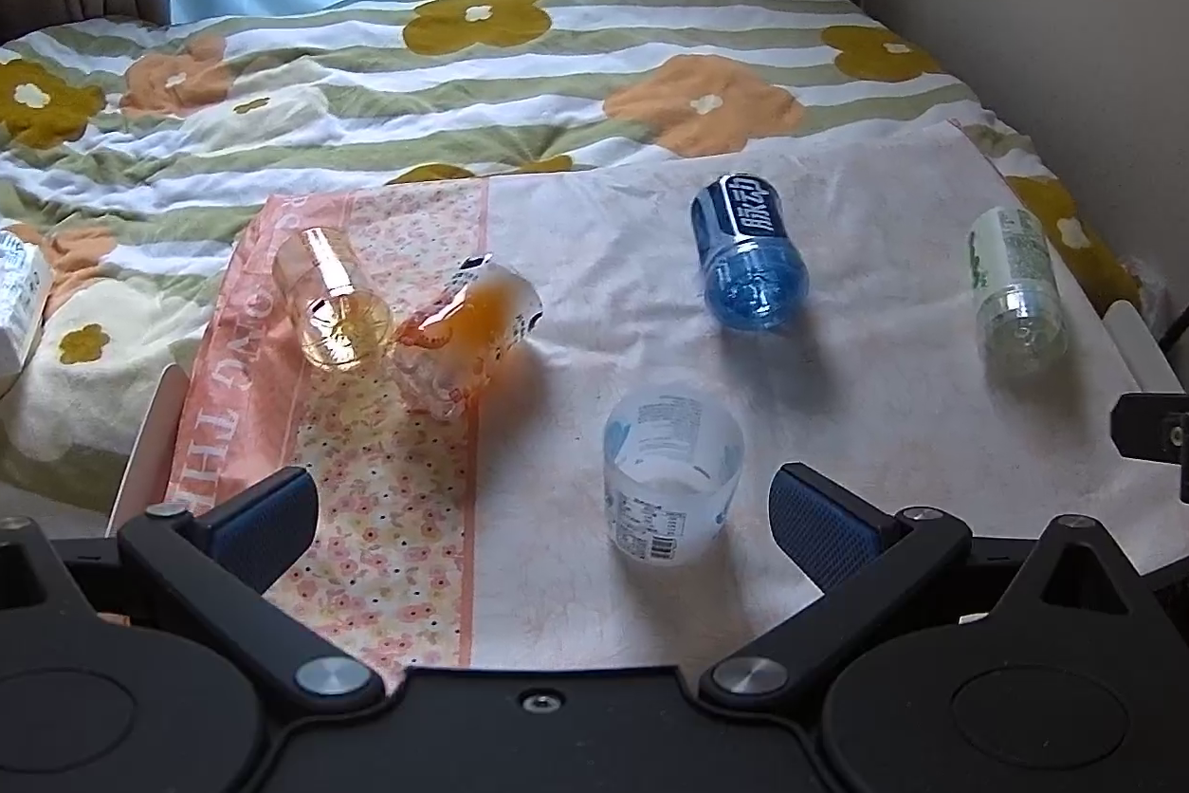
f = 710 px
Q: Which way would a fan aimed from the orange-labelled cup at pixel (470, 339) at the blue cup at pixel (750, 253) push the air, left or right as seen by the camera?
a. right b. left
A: a.
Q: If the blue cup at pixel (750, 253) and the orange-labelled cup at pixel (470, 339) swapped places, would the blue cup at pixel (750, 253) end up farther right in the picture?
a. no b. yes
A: a.
